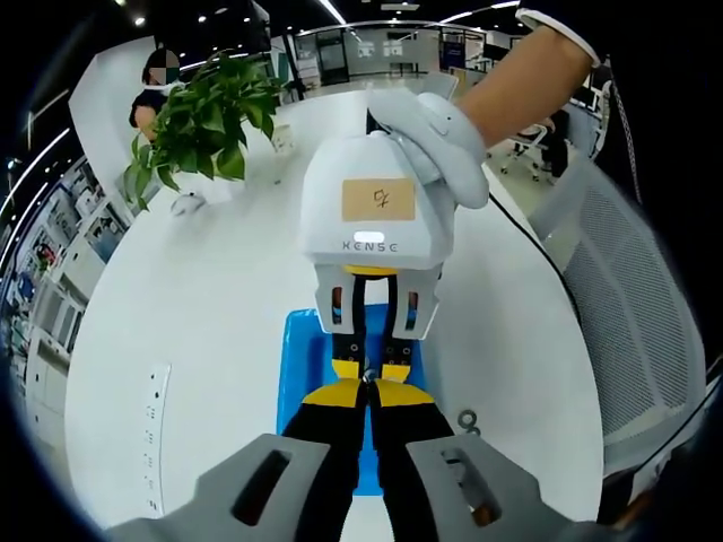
* **the point at x=258, y=147 z distance from camera:** 69.4cm
* **distance from camera to the point at x=279, y=410:** 16.5cm
* **deeper object, the point at x=313, y=326 vs the point at x=192, y=216:** the point at x=192, y=216
* **viewer distance to the point at x=221, y=367:** 24.2cm
* **distance from camera to the point at x=381, y=82:** 372.1cm
